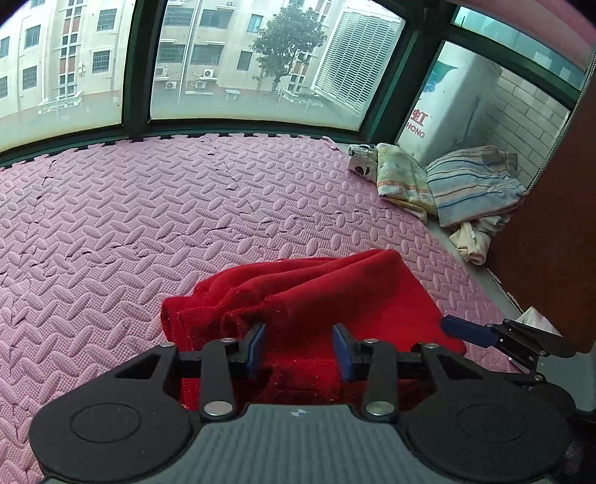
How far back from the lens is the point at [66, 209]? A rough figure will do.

10 inches

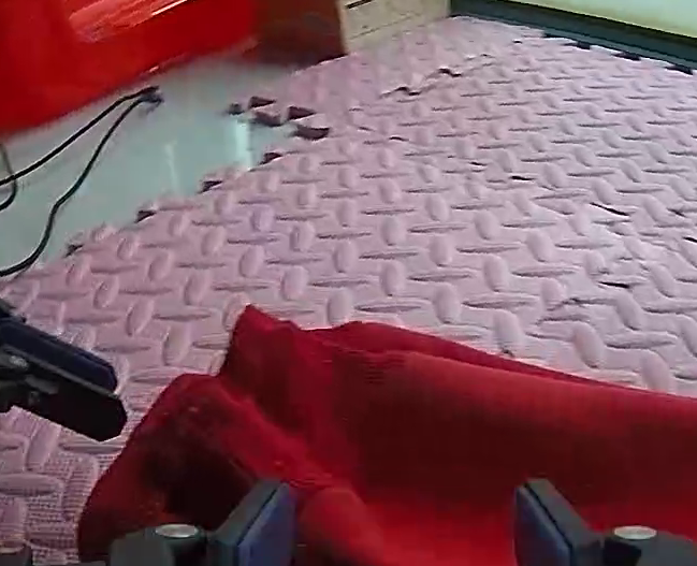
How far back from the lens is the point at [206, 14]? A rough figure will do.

33 inches

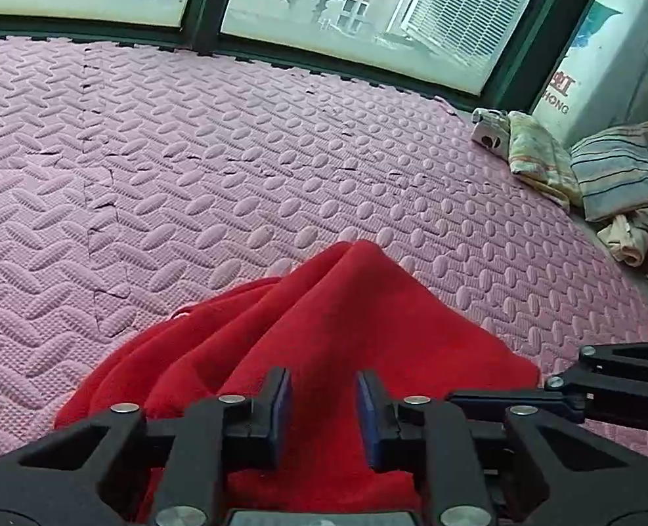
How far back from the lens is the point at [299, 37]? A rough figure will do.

28 inches

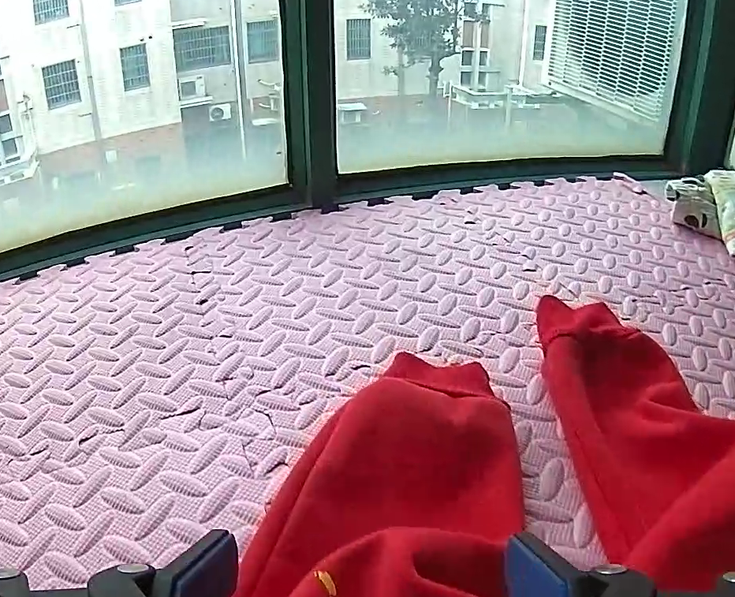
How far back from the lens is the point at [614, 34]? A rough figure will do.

29 inches

